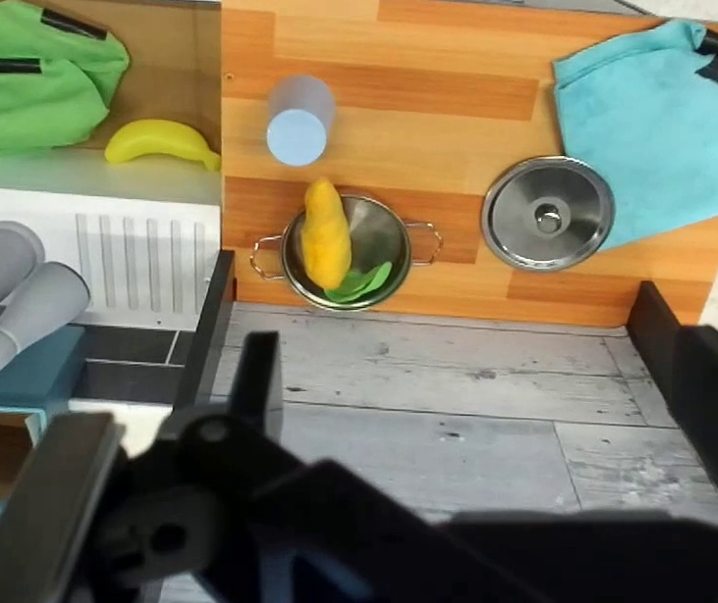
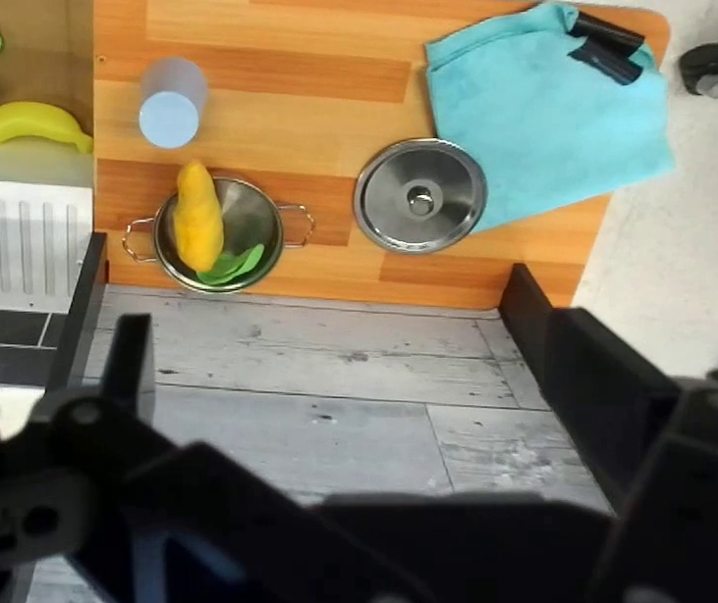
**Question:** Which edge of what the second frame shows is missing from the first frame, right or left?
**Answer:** right

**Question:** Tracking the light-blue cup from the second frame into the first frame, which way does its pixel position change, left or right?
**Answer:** right

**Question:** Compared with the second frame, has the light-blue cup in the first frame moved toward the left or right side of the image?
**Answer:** right

